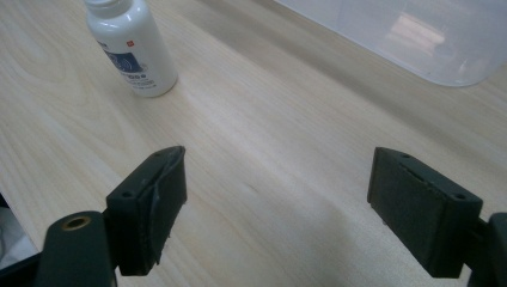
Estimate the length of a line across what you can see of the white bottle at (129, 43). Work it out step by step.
Physical size ≈ 2.9 cm
Edges: (106, 54), (158, 31)
Size in pixels = √((158 - 106)² + (54 - 31)²) = 57 px
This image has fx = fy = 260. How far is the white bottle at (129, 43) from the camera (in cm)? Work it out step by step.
Depth = focal length × physical size / size in pixels = 260 × 2.9 / 57 = 13.2 cm
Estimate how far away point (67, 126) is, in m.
0.159
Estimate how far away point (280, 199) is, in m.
0.132
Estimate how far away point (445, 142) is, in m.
0.140
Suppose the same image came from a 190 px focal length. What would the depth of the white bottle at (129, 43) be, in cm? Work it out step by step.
Depth = focal length × physical size / size in pixels = 190 × 2.9 / 57 = 9.7 cm
